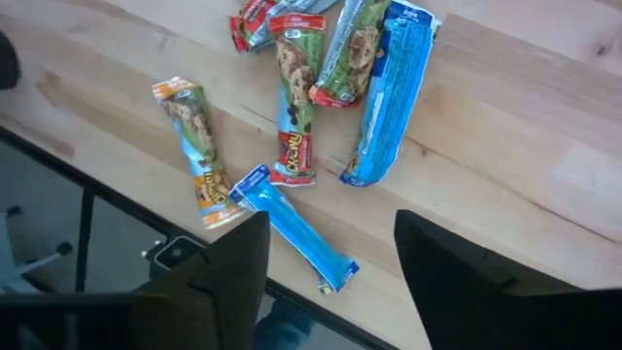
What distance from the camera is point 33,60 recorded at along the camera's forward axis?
333mm

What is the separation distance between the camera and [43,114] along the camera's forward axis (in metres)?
0.352

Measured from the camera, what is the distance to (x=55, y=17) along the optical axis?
0.308 metres

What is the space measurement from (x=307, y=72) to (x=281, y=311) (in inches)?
9.53

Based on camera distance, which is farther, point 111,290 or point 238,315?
point 111,290

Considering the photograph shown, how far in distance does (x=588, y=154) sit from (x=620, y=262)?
8.3 centimetres

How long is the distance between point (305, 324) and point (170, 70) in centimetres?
28.1

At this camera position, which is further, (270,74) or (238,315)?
(270,74)

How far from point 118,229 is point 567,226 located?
5.960 ft

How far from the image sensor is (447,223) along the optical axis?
0.824 feet

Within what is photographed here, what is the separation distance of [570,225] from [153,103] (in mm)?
361

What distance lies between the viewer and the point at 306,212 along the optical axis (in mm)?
286

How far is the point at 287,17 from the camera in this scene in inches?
8.90

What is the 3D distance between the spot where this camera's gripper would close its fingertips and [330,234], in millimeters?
181

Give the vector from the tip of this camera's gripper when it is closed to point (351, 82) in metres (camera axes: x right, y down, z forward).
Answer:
(0.020, -0.082, 0.115)

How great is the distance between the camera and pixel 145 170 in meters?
0.330

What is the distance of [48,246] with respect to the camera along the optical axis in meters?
1.827

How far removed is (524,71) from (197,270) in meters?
0.234

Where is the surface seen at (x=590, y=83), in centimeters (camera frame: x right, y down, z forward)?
(17.8, -5.6, 19.8)

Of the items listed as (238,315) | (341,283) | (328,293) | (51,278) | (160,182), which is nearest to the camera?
(238,315)

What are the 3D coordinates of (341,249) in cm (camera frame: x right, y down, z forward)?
(3.0, 6.9, 28.6)

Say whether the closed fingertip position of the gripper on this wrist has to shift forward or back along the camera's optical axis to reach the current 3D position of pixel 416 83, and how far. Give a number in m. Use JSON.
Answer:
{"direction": "forward", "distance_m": 0.101}

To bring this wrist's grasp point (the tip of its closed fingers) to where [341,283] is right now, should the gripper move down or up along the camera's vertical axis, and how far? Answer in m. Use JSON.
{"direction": "down", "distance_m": 0.078}

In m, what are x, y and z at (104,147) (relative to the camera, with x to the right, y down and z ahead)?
(-0.220, -0.027, 0.338)

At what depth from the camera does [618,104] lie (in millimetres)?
197

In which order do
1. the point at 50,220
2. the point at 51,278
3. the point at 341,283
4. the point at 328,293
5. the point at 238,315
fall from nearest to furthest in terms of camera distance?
the point at 238,315, the point at 341,283, the point at 328,293, the point at 50,220, the point at 51,278

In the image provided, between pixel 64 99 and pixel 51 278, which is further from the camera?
pixel 51 278
